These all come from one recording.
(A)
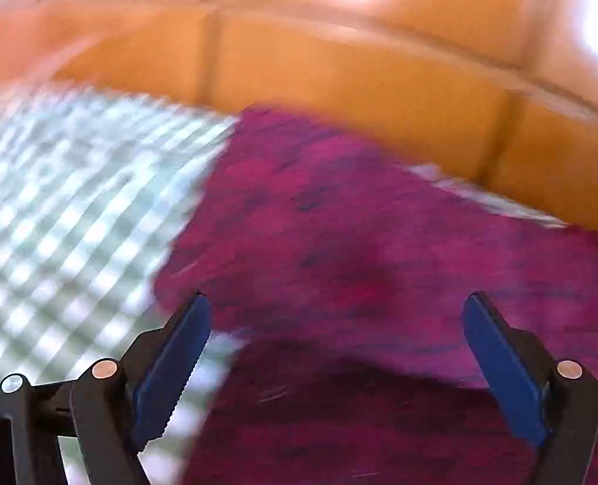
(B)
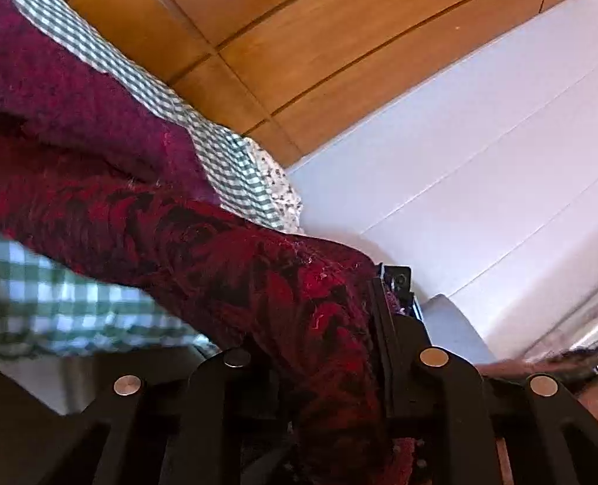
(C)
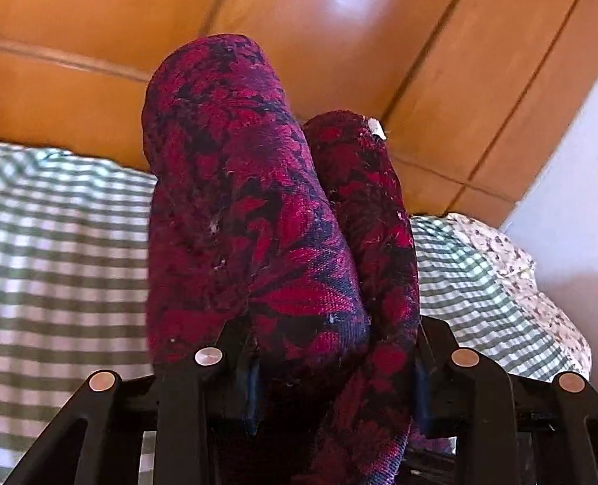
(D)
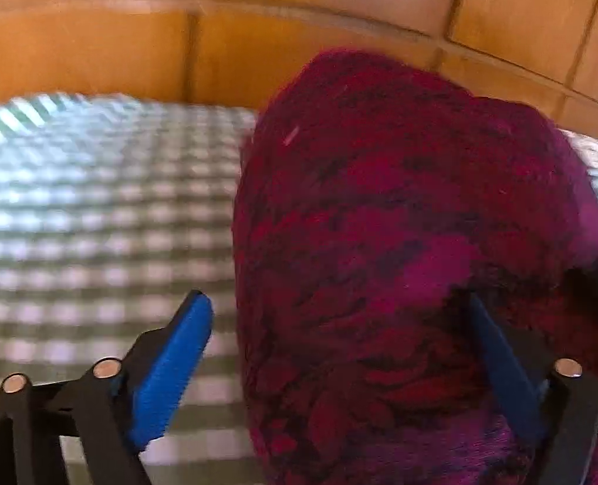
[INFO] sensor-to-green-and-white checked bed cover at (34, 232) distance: 8.5 inches
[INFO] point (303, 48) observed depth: 18.7 inches
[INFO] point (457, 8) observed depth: 18.2 inches
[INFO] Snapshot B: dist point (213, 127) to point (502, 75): 44.9 inches
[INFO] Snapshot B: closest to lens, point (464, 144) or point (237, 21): point (237, 21)
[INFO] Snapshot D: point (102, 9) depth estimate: 14.2 inches
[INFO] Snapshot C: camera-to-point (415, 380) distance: 3.3 inches
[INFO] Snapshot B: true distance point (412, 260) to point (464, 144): 18.9 inches
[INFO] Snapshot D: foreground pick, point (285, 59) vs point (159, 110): point (159, 110)
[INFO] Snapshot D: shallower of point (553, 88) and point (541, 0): point (541, 0)
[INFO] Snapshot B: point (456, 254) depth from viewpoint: 47.6 inches
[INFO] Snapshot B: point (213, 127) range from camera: 39.7 inches
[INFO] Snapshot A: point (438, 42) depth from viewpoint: 13.4 inches
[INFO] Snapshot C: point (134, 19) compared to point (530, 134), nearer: point (134, 19)
